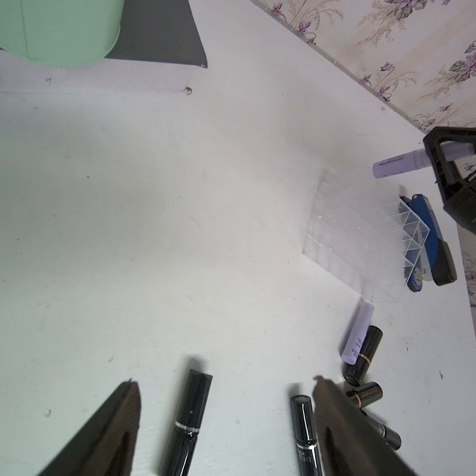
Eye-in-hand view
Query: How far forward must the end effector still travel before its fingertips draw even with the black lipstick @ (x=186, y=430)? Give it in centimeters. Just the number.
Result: 6.2
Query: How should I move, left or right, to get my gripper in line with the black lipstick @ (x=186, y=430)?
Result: left
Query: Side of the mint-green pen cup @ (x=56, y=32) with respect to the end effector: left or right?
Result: left
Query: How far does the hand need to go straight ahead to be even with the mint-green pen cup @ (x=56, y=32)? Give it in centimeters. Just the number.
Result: 13.7
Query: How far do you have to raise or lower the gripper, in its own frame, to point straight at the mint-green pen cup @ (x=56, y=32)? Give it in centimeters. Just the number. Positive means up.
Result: 11.8
